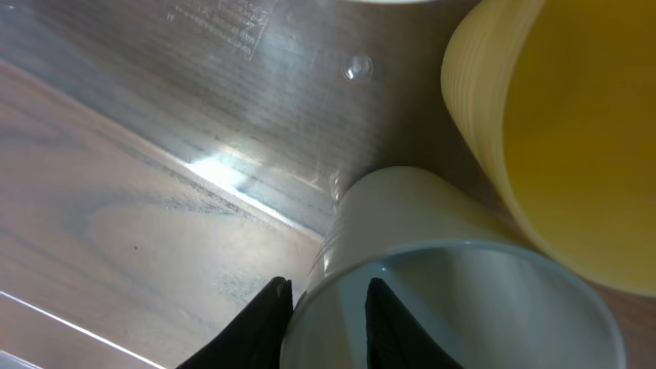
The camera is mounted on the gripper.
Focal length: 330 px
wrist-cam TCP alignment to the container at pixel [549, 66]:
Right by 8.8 centimetres / up by 5.9 centimetres.
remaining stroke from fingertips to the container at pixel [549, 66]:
6.6 centimetres.
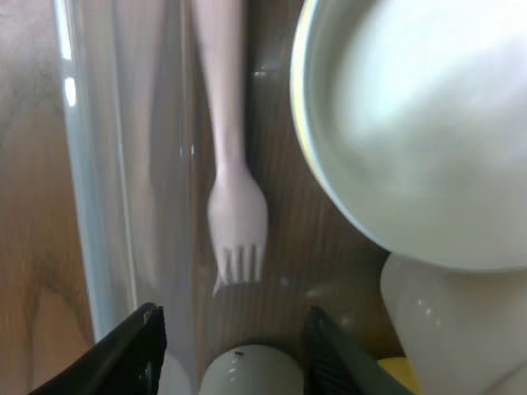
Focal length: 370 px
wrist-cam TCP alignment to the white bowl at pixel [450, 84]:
Right by 9.6 centimetres / up by 5.2 centimetres.
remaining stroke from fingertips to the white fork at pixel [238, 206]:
9.1 centimetres.
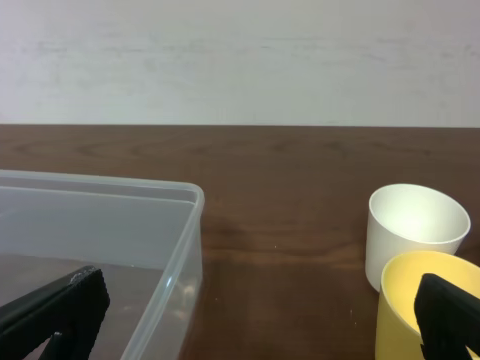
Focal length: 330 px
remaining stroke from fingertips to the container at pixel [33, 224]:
19.1 centimetres.
